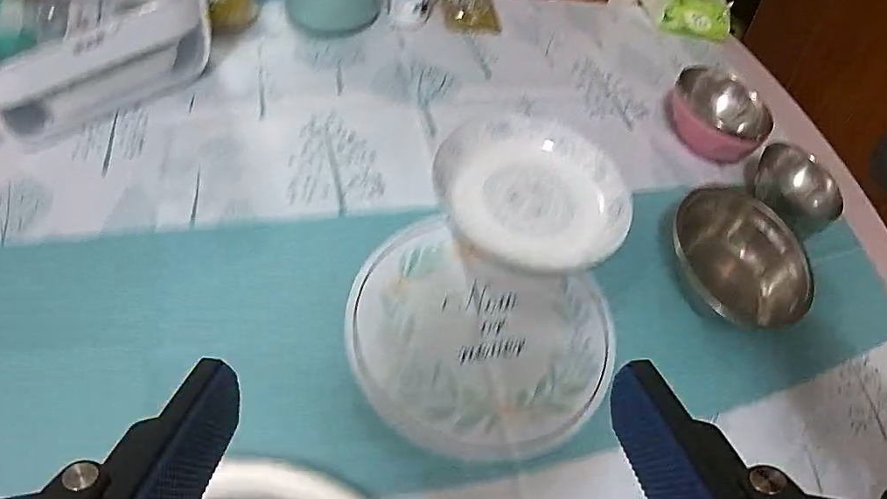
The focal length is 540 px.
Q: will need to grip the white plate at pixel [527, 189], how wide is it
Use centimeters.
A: 17.7 centimeters
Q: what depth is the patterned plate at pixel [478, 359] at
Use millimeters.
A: 374 millimeters
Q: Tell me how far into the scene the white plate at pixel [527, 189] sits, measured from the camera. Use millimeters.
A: 476 millimeters
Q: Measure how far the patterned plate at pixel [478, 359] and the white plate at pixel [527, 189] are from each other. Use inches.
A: 6.8 inches
